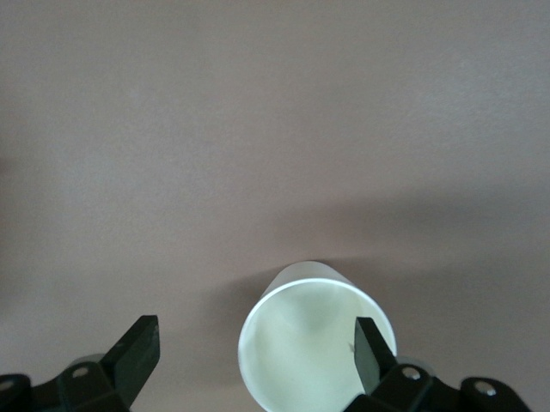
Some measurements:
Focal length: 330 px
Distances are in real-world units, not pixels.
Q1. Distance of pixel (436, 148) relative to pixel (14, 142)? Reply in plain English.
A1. They're about 30.8 cm apart.

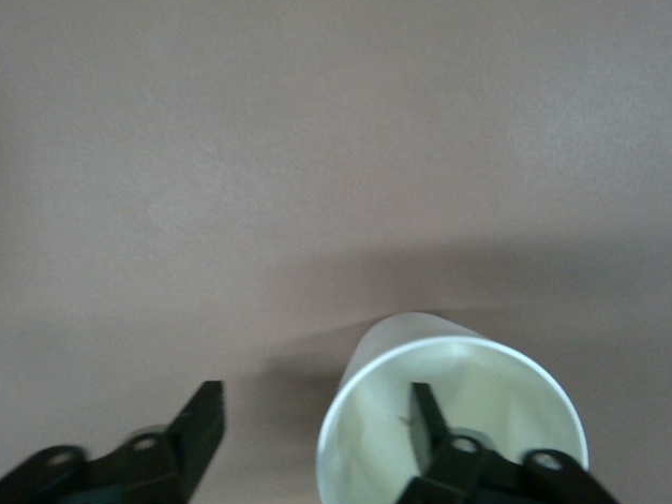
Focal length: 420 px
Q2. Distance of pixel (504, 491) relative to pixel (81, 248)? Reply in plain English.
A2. They're about 20.4 cm apart.

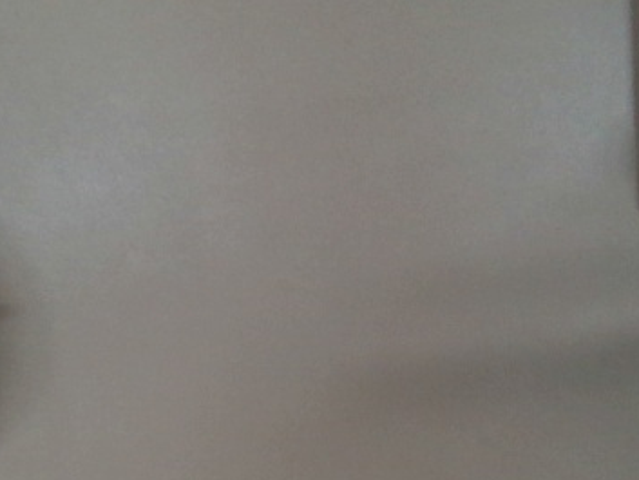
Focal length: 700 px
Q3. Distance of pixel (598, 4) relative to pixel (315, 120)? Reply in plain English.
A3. They're about 23.7 cm apart.

